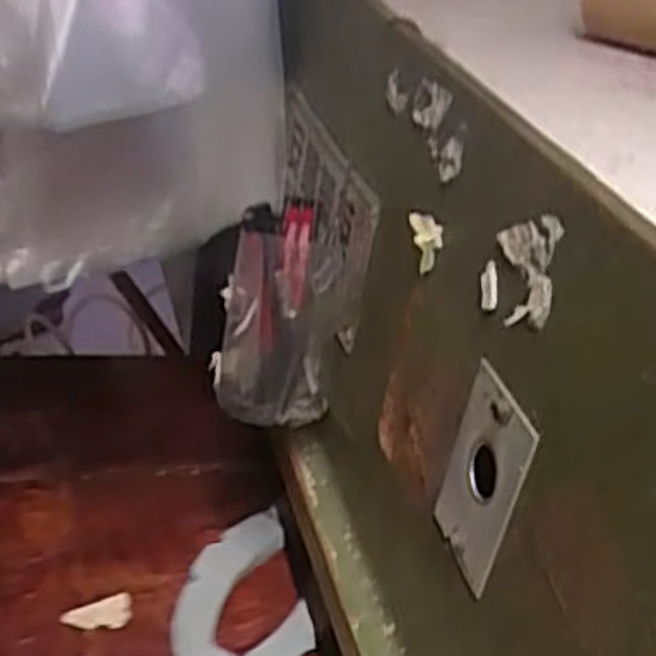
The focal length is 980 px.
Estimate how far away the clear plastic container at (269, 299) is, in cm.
63.6
